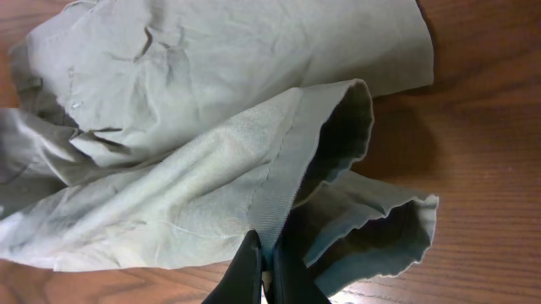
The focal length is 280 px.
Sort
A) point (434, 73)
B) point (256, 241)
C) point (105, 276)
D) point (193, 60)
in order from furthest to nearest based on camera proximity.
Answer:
point (105, 276)
point (193, 60)
point (434, 73)
point (256, 241)

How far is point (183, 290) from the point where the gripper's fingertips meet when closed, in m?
0.257

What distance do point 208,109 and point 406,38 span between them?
0.200m

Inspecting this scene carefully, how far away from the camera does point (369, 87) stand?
0.246m

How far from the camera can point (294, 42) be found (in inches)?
10.48

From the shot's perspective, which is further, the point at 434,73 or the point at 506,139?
the point at 434,73

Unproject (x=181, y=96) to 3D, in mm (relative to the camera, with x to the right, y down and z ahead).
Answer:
(-95, -60, 302)

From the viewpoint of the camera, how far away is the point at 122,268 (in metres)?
0.321

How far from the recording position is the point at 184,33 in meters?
0.309

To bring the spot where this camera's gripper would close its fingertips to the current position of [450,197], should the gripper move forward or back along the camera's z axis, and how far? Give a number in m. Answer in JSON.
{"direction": "forward", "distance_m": 0.122}

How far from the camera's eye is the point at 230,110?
0.939ft

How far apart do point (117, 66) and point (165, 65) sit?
74 mm

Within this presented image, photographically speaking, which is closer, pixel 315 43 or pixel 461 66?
pixel 461 66

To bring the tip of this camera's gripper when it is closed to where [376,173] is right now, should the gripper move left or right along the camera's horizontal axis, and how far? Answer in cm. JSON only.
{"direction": "right", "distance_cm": 9.5}

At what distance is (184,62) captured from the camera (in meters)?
0.306

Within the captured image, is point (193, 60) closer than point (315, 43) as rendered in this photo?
No

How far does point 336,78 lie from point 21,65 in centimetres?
46.9

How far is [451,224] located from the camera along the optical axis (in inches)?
8.43

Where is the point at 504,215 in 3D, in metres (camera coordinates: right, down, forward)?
(0.176, 0.049, 0.203)

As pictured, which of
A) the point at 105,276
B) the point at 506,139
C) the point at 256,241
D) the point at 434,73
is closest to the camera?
the point at 256,241

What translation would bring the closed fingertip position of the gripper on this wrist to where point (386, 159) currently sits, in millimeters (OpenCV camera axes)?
(103, -28, 142)

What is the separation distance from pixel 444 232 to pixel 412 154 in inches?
2.59

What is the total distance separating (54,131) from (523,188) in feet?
1.645

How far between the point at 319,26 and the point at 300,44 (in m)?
0.024

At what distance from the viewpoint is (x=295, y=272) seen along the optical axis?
6.5 cm

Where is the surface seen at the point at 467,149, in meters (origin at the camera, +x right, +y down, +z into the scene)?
(0.158, -0.001, 0.215)

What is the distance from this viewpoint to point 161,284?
313mm
